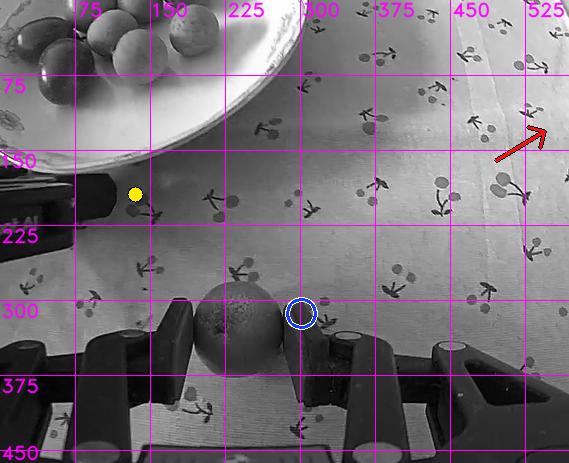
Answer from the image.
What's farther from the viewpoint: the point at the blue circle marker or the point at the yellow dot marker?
The point at the yellow dot marker
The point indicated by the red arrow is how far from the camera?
196 mm
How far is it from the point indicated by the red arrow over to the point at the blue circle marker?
150 mm
